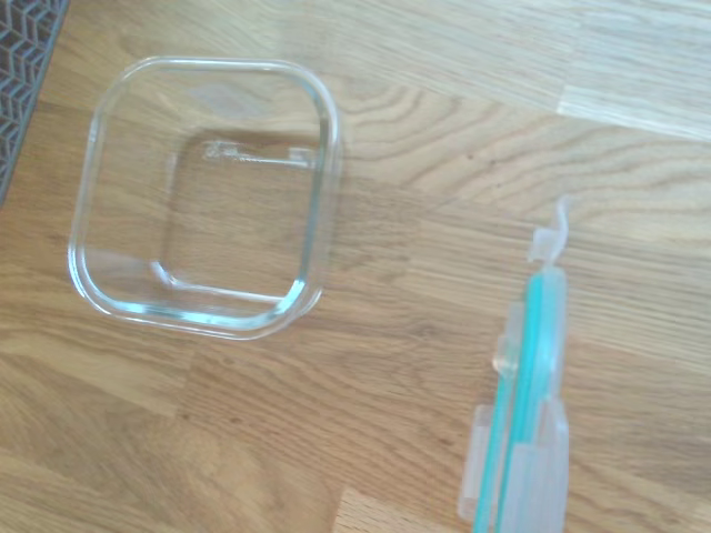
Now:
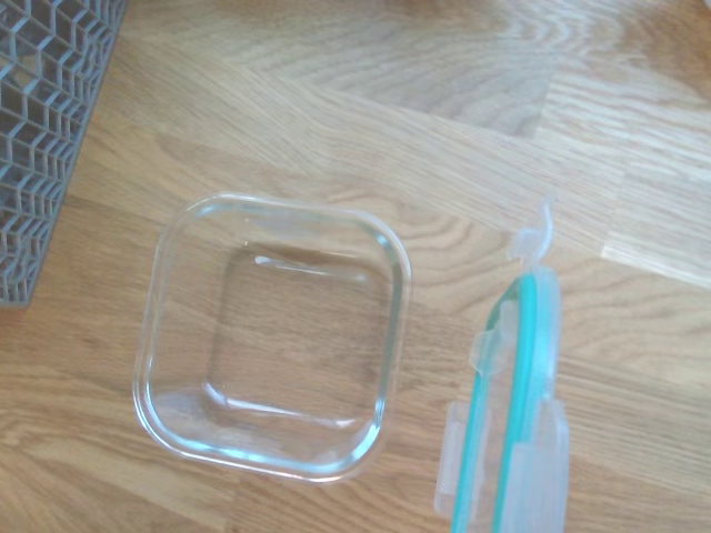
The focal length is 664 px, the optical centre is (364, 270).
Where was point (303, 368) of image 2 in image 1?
[253, 251]
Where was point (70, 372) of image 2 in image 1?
[35, 269]
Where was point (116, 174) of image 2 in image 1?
[81, 77]
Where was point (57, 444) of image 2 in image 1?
[21, 339]
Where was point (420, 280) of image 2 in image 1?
[368, 154]
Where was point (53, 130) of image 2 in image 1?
[19, 31]
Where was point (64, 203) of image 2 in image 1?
[36, 109]
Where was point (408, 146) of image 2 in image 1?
[357, 19]
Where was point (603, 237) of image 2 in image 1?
[559, 92]
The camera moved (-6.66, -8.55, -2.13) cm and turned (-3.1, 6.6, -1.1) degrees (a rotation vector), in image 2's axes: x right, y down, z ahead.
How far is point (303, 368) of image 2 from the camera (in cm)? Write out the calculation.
In image 1: (253, 251)
Lens distortion: small
Corrected for the turn = (253, 251) rotated by (3.1, -6.6, 1.1) degrees = (173, 211)
Parallax in y = 211 − 368 = -157 px
Pixels from centre = 211 − 270 = -59 px
Depth = (focal length × move down − pixels from centre × move ahead) ÷ parallax = (664 × (-8.55) − (-59) × (-2.13)) ÷ (-157) = (-5677.2 − 125.67) ÷ (-157) = -5802.87 ÷ (-157) = 37.0 cm
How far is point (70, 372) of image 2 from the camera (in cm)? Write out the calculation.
In image 1: (35, 269)
Lens distortion: small
Corrected for the turn = (35, 269) rotated by (3.1, -6.6, 1.1) degrees = (-67, 224)
Parallax in y = 224 − 372 = -148 px
Pixels from centre = 224 − 270 = -46 px
Depth = (focal length × move down − pixels from centre × move ahead) ÷ parallax = (664 × (-8.55) − (-46) × (-2.13)) ÷ (-148) = (-5677.2 − 97.98) ÷ (-148) = -5775.18 ÷ (-148) = 39.0 cm
